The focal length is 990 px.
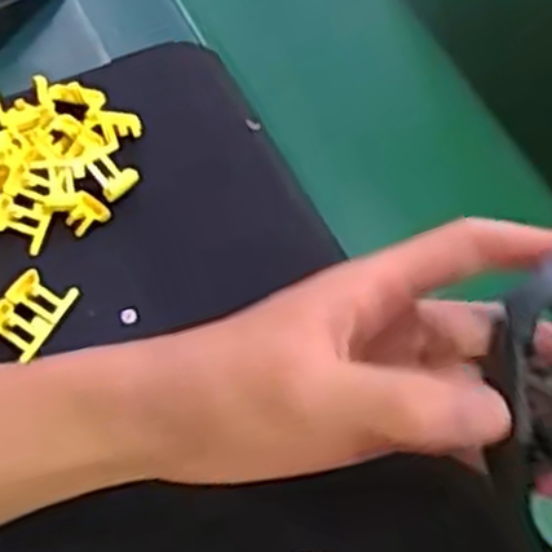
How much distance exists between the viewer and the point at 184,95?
50.4cm

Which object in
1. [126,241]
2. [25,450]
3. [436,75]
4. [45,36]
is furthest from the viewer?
[436,75]

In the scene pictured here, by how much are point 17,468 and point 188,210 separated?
174mm

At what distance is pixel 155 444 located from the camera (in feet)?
1.116

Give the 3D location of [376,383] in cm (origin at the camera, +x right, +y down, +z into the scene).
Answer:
(3.0, 3.2, 30.9)

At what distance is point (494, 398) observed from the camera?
30.3 cm

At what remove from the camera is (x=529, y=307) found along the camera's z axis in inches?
11.73

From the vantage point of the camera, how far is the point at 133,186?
46.6 cm

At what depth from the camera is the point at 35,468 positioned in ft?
1.132

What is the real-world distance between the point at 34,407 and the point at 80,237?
0.130 metres

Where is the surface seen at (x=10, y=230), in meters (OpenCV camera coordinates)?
(-0.124, -0.021, 0.452)

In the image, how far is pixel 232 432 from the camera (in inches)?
12.95

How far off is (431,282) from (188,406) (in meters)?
0.093

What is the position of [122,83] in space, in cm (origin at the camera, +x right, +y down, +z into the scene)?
(-8.1, -10.1, 50.9)

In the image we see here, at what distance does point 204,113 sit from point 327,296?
19.0 cm

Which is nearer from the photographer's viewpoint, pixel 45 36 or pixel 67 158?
pixel 67 158

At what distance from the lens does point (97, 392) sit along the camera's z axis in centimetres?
34.2

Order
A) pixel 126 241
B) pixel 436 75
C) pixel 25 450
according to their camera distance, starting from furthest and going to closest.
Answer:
pixel 436 75 > pixel 126 241 > pixel 25 450

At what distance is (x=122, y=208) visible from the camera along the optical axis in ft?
1.533

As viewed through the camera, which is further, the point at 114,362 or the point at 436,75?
the point at 436,75

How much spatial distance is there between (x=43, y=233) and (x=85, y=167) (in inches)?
1.52

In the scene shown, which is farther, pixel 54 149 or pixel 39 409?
pixel 54 149

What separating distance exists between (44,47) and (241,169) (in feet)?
0.458
